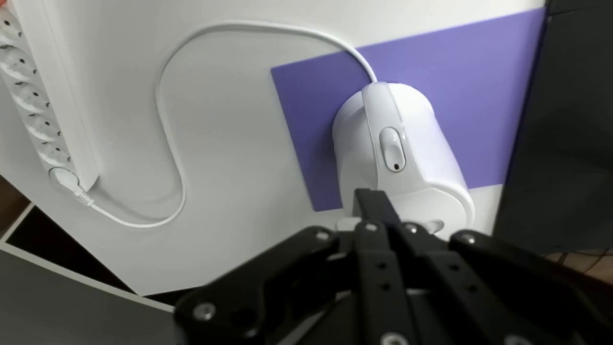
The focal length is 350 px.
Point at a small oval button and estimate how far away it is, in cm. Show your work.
Position in the image: (393, 150)
Edges: (386, 127), (398, 172)
Apparent span = √((398 - 386)² + (172 - 127)²) = 47 px
Real span ≈ 3.9 cm
Distance = focal length × real span / apparent span = 350 × 3.9 / 47 = 29.0 cm
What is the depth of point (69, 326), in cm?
107.4
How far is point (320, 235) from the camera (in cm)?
12.0
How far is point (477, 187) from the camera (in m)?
0.543
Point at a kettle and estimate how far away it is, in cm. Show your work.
Position in the image: (434, 143)
Edges: (339, 187), (448, 144)
Apparent span = √((448 - 339)² + (187 - 144)²) = 117 px
Real span ≈ 12.3 cm
Distance = focal length × real span / apparent span = 350 × 12.3 / 117 = 36.8 cm
